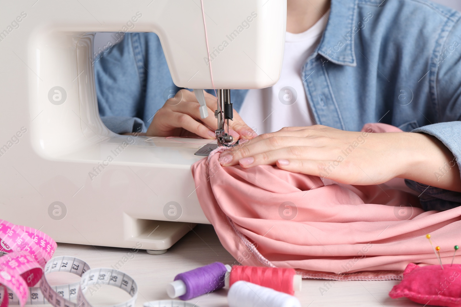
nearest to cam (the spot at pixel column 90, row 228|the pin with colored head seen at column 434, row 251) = pin with colored head seen at column 434, row 251
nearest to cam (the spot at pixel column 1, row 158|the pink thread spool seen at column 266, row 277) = pink thread spool seen at column 266, row 277
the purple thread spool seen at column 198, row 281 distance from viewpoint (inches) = 21.1
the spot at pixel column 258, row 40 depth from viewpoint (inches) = 23.3
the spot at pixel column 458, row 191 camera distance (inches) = 24.4
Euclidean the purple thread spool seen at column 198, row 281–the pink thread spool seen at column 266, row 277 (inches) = 2.3
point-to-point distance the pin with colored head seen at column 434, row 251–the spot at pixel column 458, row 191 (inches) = 3.7
